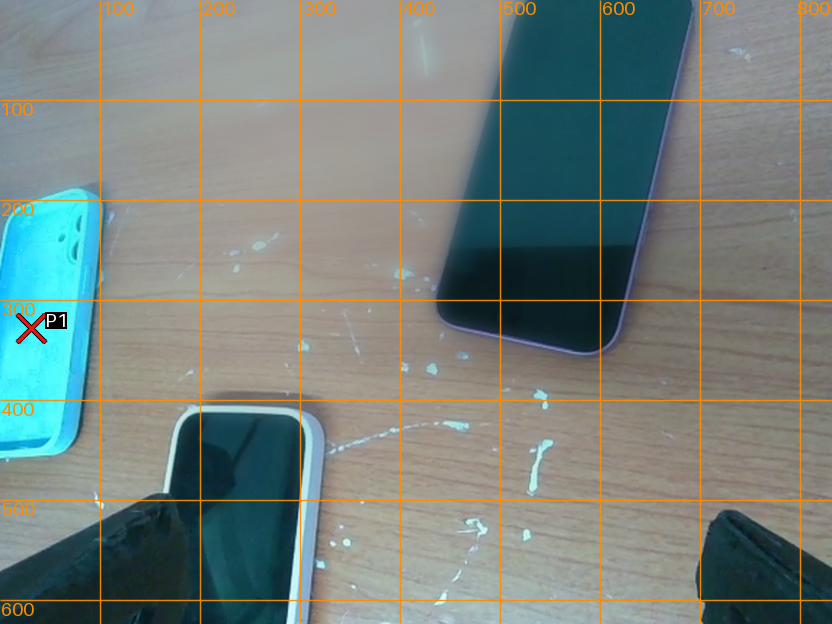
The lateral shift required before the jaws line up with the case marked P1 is twenty-four centimetres to the left.
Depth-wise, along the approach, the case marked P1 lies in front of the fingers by twenty-two centimetres.
